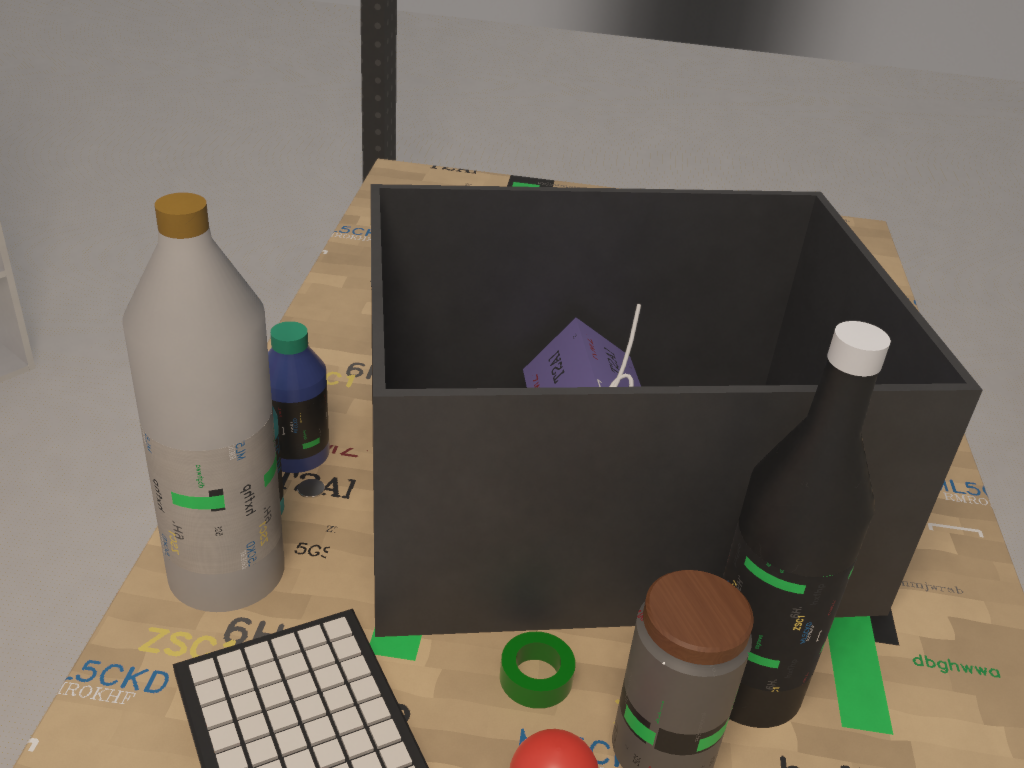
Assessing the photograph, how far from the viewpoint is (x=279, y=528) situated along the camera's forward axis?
0.769m

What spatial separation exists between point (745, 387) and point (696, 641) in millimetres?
169

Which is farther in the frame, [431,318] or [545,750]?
[431,318]

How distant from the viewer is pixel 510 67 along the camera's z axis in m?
4.478

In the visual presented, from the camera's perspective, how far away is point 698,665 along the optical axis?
59.6cm

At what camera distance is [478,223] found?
0.891 m

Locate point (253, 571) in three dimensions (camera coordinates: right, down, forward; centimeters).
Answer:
(-18.9, 13.7, 75.3)

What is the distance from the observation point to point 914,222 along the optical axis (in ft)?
11.476

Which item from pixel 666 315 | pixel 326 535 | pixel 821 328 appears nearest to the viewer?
pixel 326 535

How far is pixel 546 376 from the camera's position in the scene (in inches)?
36.40

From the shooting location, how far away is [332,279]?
3.817 feet

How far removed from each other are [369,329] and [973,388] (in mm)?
613

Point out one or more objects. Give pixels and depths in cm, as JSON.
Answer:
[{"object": "coin", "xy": [311, 488], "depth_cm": 87.6}]

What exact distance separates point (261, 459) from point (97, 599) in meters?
1.388

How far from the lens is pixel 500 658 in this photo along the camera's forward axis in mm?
747

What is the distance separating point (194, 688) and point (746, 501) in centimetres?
38.6

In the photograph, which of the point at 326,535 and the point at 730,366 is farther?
the point at 730,366

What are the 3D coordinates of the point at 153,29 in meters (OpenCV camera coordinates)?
(-1.584, -1.566, 4.541)
